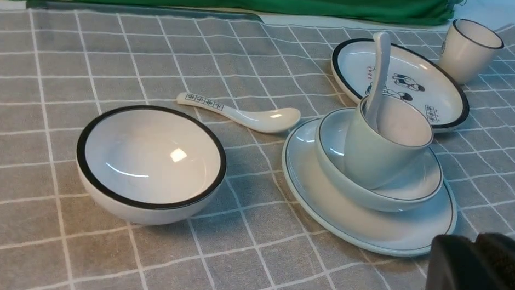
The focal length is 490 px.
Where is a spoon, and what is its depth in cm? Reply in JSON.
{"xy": [274, 121], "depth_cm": 51.6}
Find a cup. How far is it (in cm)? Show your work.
Location: (471, 44)
Endpoints: (446, 72), (484, 26)
Apparent size = √((484 − 446)² + (72 − 26)²) = 60 px
Real size ≈ 9.0 cm
Distance = focal length × real size / apparent size = 490 × 9.0 / 60 = 73.5 cm
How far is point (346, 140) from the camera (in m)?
0.461
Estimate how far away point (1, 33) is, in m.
0.515
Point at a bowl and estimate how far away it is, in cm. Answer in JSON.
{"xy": [150, 152], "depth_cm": 41.6}
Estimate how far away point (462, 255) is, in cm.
10.3
